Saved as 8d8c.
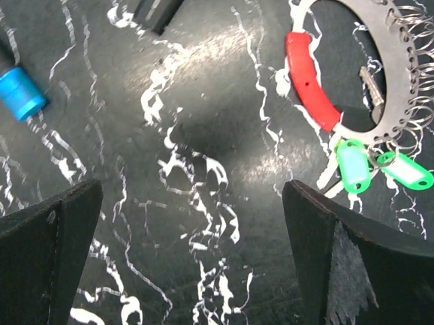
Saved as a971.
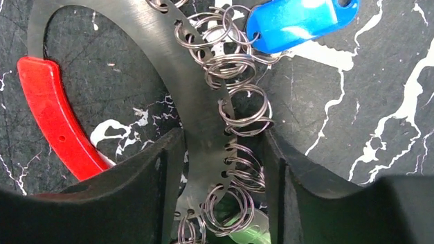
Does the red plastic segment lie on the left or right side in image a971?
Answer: Left
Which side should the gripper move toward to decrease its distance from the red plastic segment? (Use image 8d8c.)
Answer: Right
